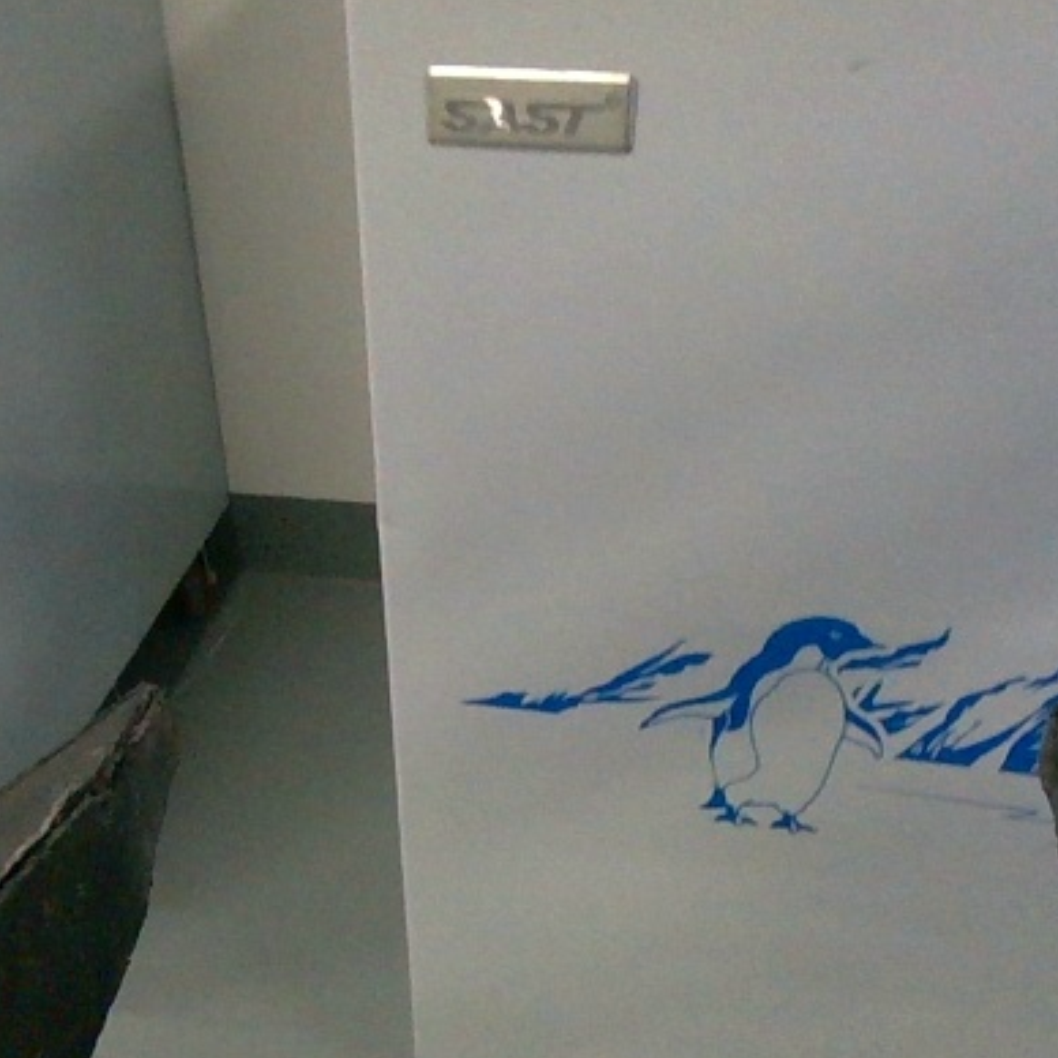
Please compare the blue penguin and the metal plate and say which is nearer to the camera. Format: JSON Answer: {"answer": "metal plate"}
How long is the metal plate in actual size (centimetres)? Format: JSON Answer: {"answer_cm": 6.9}
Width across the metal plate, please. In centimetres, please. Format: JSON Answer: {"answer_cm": 2.5}
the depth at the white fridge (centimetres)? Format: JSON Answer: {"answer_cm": 40.7}
